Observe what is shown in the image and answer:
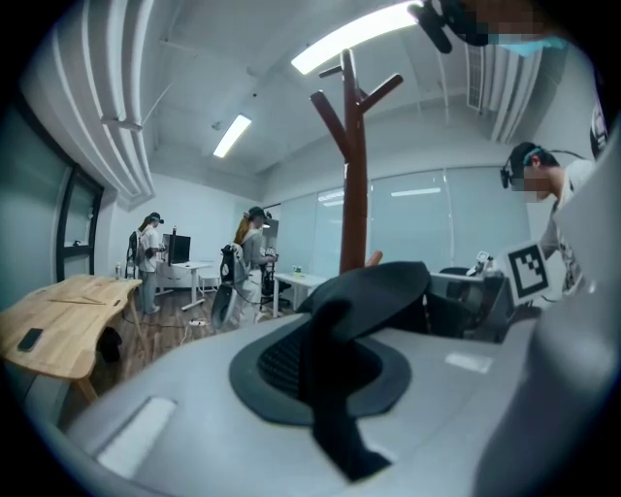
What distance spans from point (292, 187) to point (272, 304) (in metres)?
2.821

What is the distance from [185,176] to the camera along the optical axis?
2686mm

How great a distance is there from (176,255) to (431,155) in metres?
4.555

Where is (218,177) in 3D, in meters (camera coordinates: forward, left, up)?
(3.325, 2.477, 1.824)

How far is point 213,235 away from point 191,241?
574 mm

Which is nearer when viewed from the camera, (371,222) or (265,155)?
(371,222)

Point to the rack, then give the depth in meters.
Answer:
(355,184), 0.176 meters

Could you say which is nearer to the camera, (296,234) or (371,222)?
(371,222)

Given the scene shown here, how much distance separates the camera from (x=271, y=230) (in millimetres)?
4121

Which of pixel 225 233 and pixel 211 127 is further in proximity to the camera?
pixel 225 233

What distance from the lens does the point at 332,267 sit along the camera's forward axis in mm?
2595

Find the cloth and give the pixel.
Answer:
[374, 291]

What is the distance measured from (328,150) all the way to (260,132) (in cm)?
149.8

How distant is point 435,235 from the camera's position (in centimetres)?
162.1

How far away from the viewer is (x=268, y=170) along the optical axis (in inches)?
169.27

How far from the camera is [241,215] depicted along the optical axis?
12.778 ft

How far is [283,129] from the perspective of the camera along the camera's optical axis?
2455mm

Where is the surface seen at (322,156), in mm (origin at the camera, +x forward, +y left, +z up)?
(2969, -243, 1976)

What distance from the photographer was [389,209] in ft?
6.757
